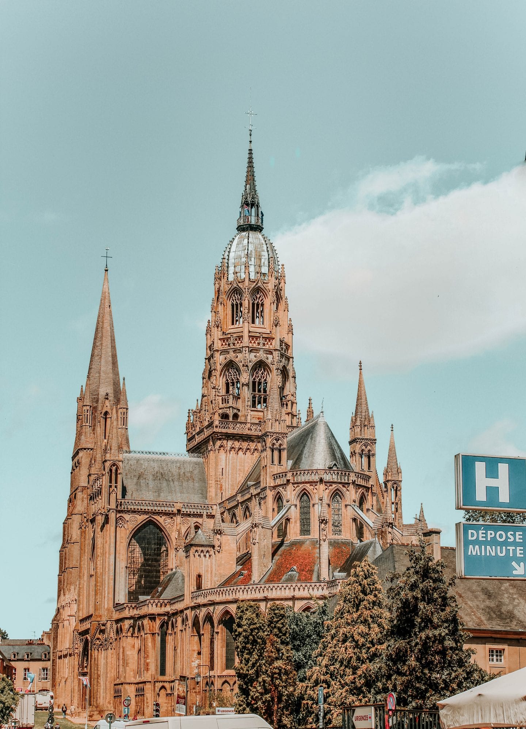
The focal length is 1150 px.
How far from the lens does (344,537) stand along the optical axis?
254 feet

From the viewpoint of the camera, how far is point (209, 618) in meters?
74.2

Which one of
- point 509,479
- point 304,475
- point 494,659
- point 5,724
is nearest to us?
point 509,479

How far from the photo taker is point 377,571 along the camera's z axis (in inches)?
2135

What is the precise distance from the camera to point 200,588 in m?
77.8

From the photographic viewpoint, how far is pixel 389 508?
256 ft

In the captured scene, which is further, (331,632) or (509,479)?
(331,632)

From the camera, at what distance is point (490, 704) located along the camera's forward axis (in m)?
18.2

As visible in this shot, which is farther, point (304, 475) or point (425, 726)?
point (304, 475)

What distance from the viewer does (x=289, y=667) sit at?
5488 centimetres

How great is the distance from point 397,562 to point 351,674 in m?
12.3

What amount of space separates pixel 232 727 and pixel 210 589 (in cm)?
4489

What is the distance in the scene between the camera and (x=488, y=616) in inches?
1948

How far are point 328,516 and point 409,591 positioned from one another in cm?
3507

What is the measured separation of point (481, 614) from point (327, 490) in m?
30.0

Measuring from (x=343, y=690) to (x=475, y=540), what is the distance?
1118 inches

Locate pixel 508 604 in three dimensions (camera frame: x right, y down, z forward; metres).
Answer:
(10.86, 10.64, 50.75)

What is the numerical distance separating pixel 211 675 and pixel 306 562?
30.6 feet

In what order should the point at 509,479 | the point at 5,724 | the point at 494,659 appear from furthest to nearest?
the point at 5,724, the point at 494,659, the point at 509,479

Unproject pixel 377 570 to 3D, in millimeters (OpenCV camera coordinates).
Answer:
(5996, 10744, 59812)

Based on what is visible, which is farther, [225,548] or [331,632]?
[225,548]

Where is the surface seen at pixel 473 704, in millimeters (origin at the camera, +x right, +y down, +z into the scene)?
(3420, 5517, 18578)

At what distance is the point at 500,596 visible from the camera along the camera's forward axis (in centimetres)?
5131
